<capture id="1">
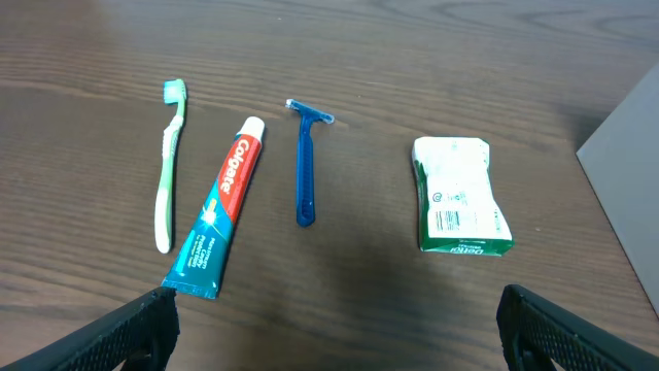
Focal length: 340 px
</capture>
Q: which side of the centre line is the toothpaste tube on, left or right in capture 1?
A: left
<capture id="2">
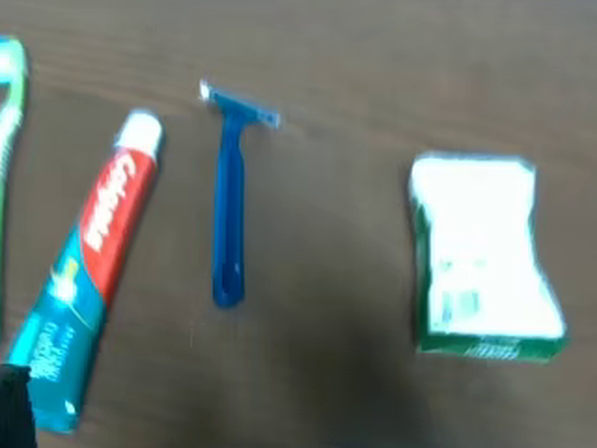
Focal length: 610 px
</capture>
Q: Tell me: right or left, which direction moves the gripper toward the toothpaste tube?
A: left
